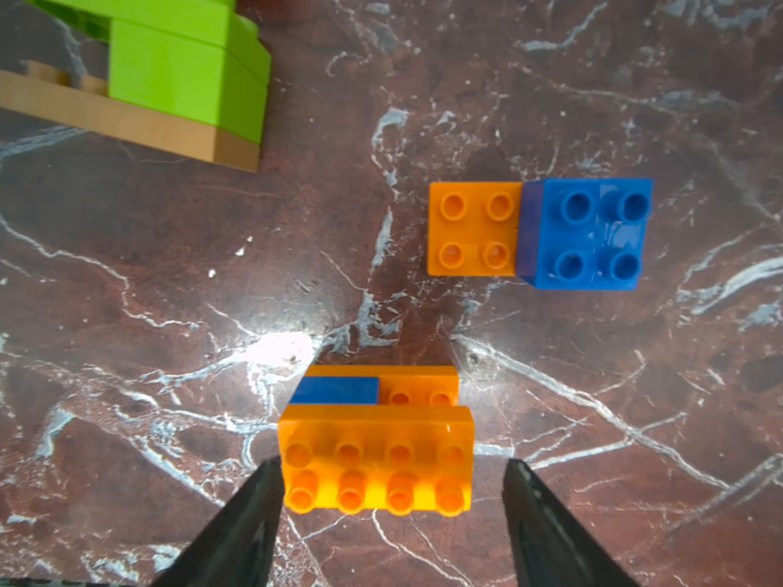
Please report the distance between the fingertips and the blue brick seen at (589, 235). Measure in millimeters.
About 89 millimeters.

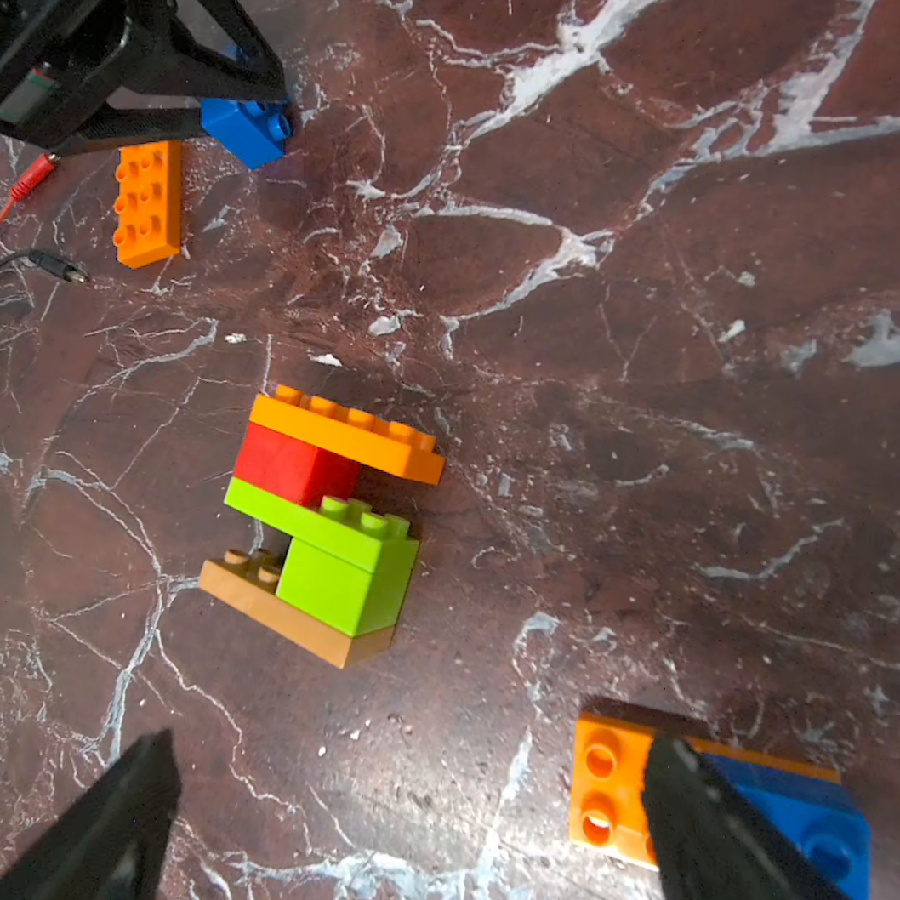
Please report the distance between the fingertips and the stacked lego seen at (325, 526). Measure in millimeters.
About 96 millimeters.

